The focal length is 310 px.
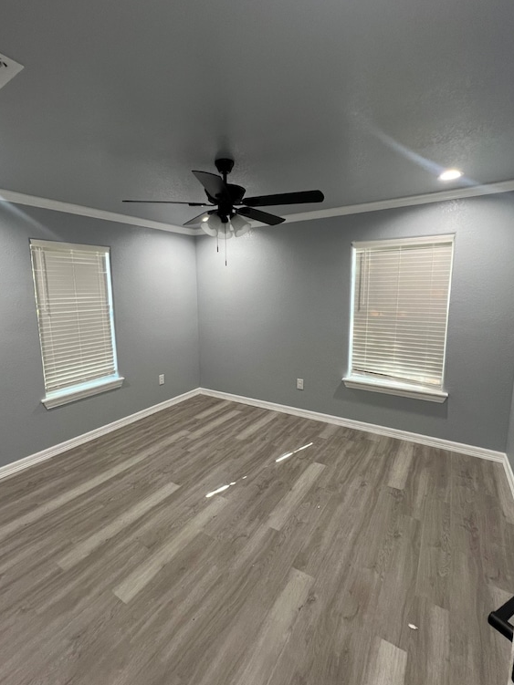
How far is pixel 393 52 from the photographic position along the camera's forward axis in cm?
119

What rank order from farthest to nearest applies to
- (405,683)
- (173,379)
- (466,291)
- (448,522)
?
(173,379) > (466,291) > (448,522) > (405,683)

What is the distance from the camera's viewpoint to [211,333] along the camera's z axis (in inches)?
179

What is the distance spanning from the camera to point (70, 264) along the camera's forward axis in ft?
10.2

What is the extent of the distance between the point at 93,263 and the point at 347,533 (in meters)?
3.39

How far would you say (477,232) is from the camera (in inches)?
112

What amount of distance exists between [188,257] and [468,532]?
13.4 feet

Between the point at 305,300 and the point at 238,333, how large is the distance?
106 cm

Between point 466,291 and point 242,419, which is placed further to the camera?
point 242,419

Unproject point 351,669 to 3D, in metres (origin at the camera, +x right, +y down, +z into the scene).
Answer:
(0.39, 1.38, 1.38)

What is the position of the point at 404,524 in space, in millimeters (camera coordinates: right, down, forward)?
(1001, 1236, 2209)

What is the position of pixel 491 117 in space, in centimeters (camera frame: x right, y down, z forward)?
(121, -117, 164)

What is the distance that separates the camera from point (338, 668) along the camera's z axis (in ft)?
4.53

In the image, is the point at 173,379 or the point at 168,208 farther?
the point at 173,379

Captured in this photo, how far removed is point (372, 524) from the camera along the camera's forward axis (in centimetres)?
221

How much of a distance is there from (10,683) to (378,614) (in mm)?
1648

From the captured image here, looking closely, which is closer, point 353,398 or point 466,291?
point 466,291

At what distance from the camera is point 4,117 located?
1.50m

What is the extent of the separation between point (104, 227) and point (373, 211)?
2869mm

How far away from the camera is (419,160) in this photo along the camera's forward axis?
7.21ft

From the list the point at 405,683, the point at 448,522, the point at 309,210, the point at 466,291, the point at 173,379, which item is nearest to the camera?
the point at 405,683

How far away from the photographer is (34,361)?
9.47 ft

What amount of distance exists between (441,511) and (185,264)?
3857 millimetres
